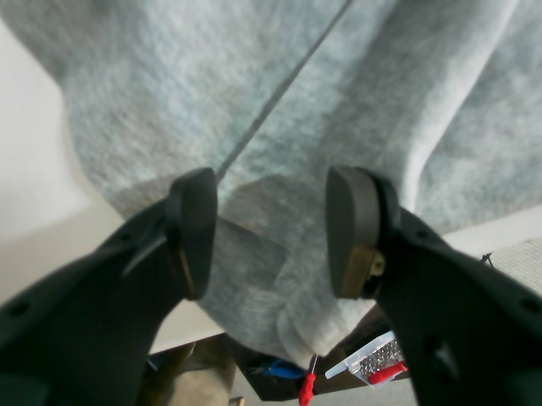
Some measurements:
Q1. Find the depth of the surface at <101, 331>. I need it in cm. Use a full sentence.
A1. The image puts the surface at <101, 331> at a depth of 6.9 cm.

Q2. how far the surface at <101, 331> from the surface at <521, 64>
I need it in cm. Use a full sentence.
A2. Between the surface at <101, 331> and the surface at <521, 64>, the distance is 15.4 cm.

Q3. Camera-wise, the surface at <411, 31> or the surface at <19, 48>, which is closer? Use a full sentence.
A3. The surface at <411, 31> and the surface at <19, 48> differ in depth, and the closer of them is the surface at <411, 31>.

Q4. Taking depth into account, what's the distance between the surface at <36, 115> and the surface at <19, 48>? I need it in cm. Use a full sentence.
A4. The segment joining the surface at <36, 115> and the surface at <19, 48> has a length of 2.6 cm.

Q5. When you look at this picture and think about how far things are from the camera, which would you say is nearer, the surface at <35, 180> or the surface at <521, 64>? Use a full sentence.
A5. Of the surface at <35, 180> and the surface at <521, 64>, the camera is closer to the surface at <521, 64>.

